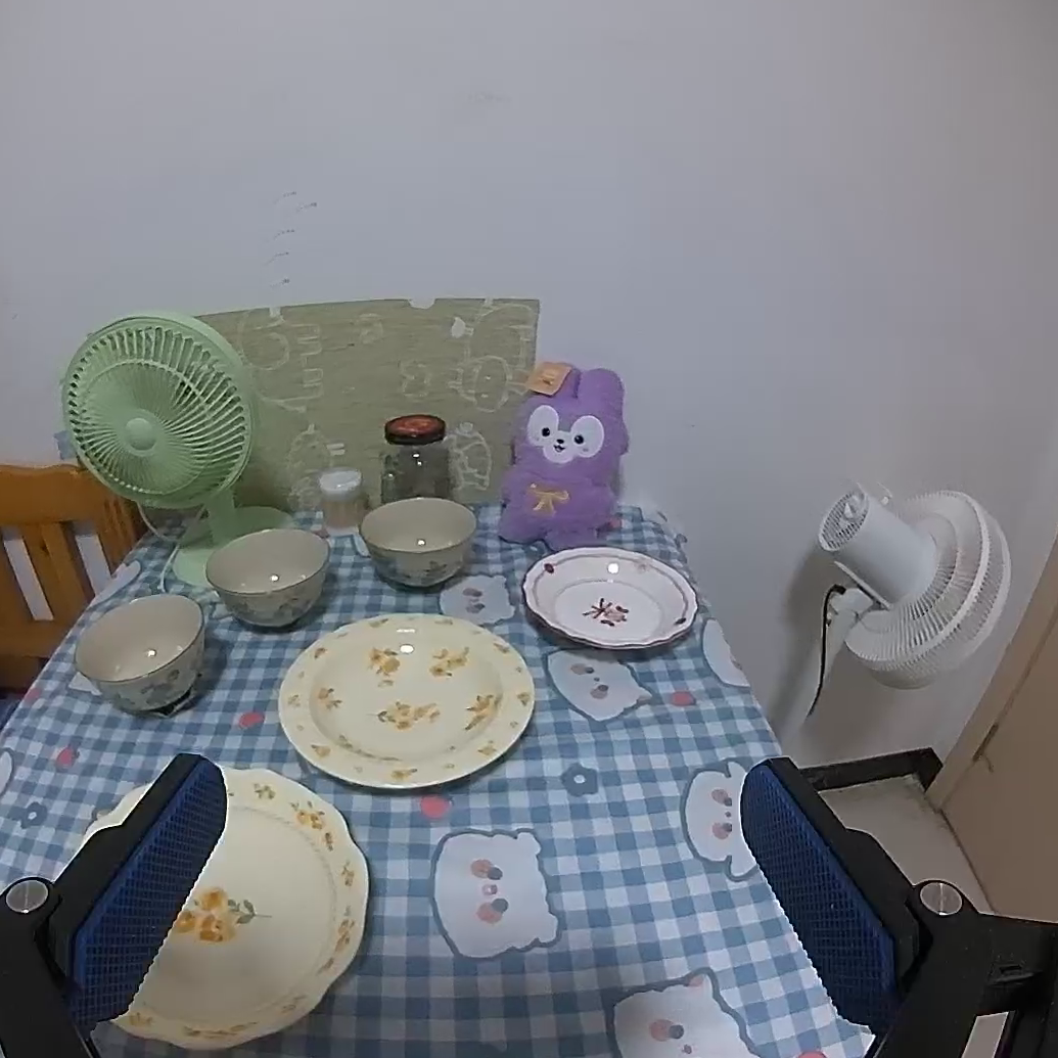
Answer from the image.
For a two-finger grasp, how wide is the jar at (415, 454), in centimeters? Roughly 7.4 centimeters.
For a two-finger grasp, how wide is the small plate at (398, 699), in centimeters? Roughly 20.2 centimeters.
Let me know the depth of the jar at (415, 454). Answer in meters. Roughly 0.703 meters.
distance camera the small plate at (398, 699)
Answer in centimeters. Roughly 52.5 centimeters.
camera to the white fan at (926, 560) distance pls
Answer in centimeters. Roughly 66.9 centimeters.
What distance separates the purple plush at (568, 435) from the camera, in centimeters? Roughly 69.5 centimeters.
